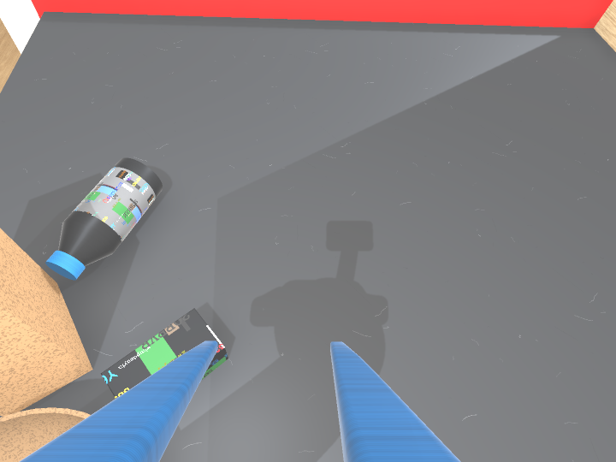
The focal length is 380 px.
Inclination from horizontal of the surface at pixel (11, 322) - 90°
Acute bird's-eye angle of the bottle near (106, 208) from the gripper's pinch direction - 70°
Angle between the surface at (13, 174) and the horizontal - 0°
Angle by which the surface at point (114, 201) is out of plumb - 62°
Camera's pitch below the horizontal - 56°
